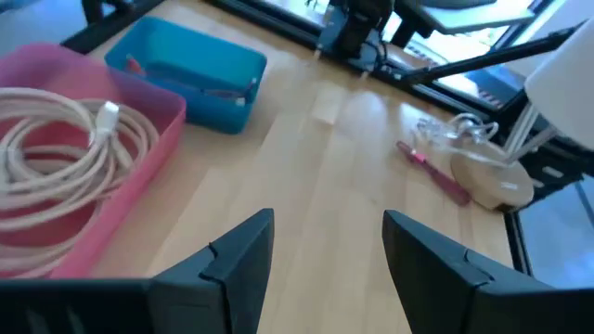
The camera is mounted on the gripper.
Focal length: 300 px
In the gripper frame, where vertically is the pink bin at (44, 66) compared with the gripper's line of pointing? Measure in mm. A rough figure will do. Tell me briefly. Jog 51 millimetres up.
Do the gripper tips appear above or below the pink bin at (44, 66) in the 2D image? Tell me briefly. The gripper tips appear below the pink bin at (44, 66) in the 2D image.
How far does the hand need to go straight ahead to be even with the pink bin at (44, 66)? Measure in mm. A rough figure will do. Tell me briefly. About 278 millimetres, forward only.
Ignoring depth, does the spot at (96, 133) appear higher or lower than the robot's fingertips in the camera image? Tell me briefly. The spot at (96, 133) is higher in the camera image.
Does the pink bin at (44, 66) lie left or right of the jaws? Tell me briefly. The pink bin at (44, 66)? left.
